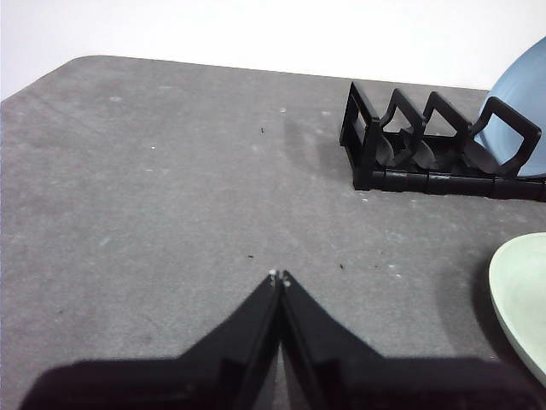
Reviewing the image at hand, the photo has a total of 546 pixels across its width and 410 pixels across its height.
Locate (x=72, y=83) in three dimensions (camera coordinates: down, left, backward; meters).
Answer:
(-0.183, 0.308, -0.581)

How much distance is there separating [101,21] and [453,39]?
636 millimetres

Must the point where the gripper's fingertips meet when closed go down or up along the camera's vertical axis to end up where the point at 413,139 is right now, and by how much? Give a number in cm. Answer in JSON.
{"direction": "up", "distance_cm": 9.5}

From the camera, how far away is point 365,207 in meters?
0.379

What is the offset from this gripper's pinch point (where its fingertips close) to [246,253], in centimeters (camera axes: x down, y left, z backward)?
(1.1, 2.6, -17.6)

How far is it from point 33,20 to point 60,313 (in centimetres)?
66.6

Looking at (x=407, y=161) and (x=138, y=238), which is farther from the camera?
(x=407, y=161)

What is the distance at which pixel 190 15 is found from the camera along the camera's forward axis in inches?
27.22

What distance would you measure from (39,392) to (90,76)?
2.177 feet

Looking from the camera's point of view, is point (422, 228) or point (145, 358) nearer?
point (145, 358)

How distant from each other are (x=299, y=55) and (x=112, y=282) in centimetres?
58.8

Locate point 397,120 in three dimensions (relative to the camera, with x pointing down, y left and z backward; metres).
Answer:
(-0.128, -0.176, -0.580)

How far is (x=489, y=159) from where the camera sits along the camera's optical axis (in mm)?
440

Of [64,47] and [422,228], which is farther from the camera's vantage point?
[64,47]

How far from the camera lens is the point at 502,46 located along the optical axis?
719mm

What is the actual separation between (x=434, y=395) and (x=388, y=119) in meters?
0.452

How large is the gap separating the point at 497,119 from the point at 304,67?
1.245 feet

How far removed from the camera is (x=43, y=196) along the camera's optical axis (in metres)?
0.342

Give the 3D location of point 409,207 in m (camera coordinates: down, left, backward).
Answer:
(0.002, -0.130, -0.387)

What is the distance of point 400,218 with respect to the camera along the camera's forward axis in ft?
1.217

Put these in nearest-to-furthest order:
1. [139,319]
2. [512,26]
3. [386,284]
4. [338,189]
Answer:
[139,319]
[386,284]
[338,189]
[512,26]

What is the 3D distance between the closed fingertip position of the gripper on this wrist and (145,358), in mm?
136

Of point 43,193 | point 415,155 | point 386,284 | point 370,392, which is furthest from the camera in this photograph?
point 415,155

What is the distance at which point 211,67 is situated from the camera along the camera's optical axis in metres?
0.722

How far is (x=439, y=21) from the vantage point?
2.288 ft

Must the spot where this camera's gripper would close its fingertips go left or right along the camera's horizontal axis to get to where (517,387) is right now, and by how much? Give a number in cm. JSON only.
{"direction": "right", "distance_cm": 3.2}

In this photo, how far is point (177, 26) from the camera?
70.0cm
